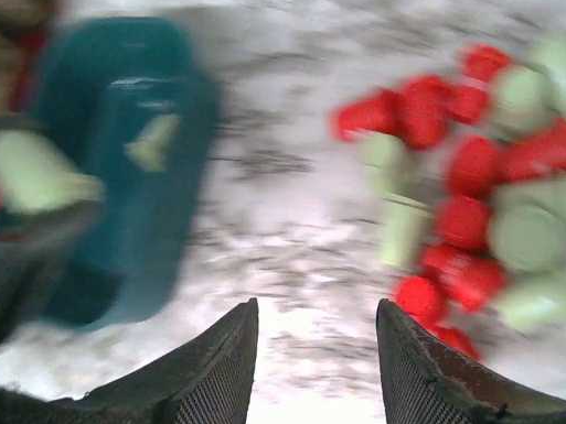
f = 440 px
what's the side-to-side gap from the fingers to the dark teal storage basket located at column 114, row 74 Left: 0.189 m
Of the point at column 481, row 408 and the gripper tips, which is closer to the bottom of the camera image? The point at column 481, row 408
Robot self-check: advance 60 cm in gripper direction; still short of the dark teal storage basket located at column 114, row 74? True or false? False
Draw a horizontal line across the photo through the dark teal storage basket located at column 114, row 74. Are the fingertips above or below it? Below
